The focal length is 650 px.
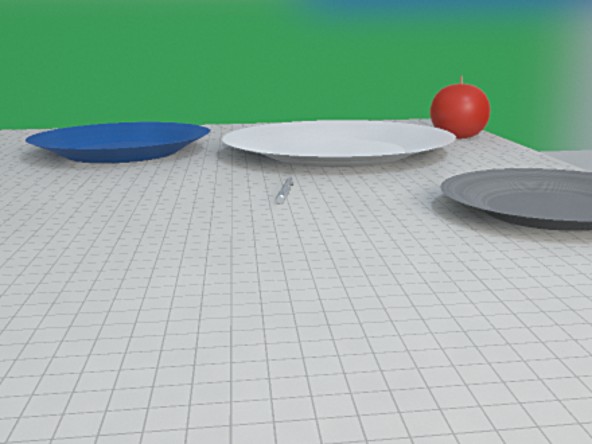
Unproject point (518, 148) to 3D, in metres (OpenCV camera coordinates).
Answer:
(0.264, -0.087, 0.768)

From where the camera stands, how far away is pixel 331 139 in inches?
32.68

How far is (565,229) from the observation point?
1.482 ft

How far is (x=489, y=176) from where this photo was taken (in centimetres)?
56.1

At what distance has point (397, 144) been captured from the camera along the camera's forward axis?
2.564ft

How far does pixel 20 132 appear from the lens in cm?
95.6

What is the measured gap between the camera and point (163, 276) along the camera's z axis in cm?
38.4

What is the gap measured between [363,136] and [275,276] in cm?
48.1

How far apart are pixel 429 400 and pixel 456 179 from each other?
0.32 m

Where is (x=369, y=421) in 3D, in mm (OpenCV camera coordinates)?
(27, 72, 239)

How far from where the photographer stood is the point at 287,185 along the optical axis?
1.894ft

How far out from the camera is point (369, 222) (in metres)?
0.48

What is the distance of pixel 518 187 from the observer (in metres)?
0.55

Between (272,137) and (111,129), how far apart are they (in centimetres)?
21.5

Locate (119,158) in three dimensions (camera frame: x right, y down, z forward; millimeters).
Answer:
(-190, -69, 705)
